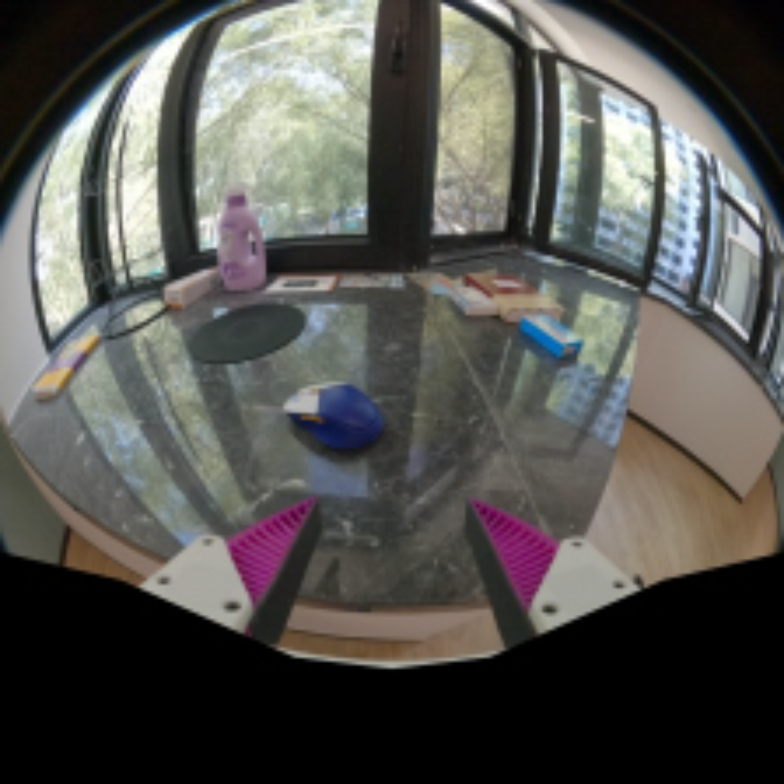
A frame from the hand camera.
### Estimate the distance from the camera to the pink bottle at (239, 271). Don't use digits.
Sixty-two centimetres.

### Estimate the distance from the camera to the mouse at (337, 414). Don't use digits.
Twenty-nine centimetres.

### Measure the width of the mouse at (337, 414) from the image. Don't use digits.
Six centimetres.

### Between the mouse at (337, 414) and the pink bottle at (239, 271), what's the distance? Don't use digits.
Fifty-four centimetres.

